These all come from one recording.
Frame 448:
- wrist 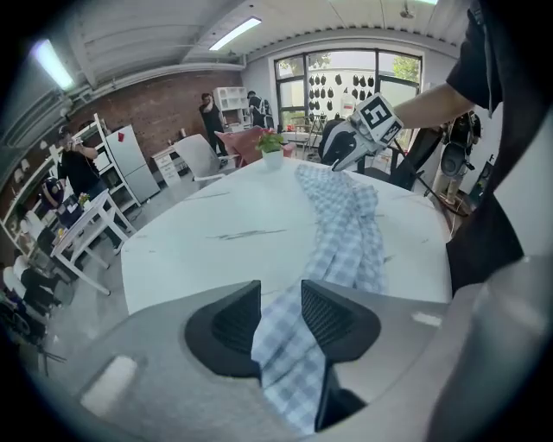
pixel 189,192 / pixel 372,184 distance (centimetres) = 257.3
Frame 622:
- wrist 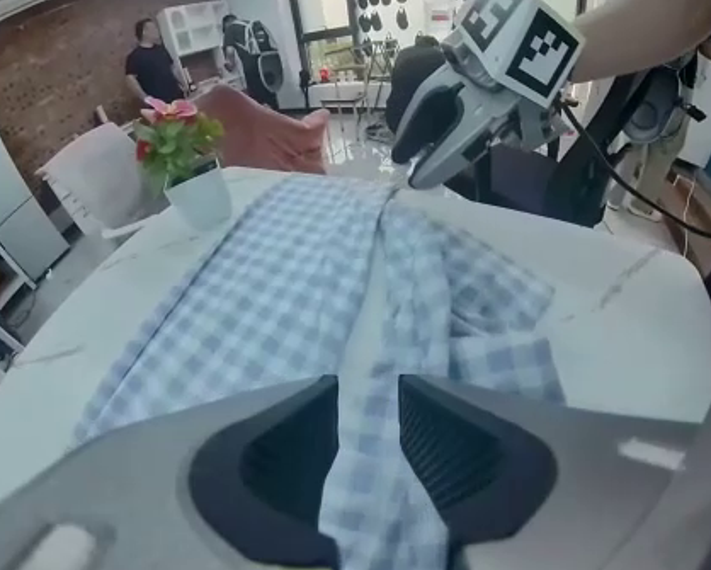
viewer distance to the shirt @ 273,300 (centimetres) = 20.6
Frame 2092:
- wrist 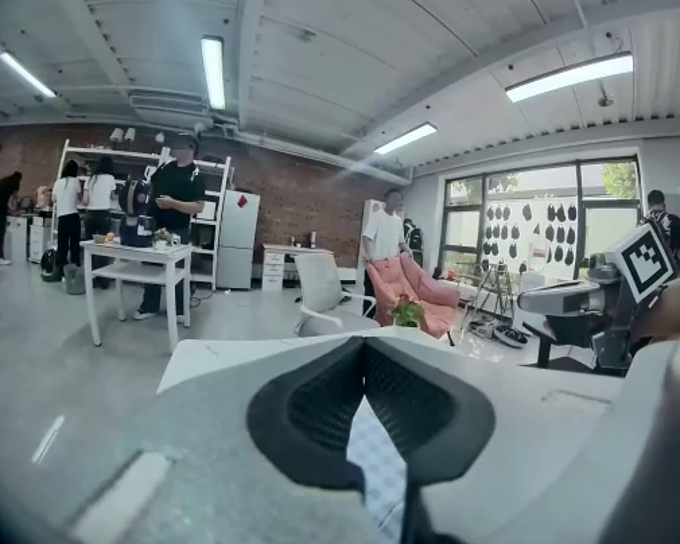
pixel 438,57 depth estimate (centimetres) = 114.4
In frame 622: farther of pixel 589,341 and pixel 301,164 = pixel 301,164
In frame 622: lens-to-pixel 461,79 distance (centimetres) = 17.7
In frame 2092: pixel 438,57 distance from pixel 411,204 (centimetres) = 354.6
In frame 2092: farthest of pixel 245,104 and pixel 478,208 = pixel 478,208
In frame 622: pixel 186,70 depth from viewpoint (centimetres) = 233.0
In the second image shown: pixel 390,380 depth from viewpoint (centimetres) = 16.0
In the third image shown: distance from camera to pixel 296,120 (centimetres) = 274.5
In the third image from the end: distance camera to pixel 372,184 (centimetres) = 36.8
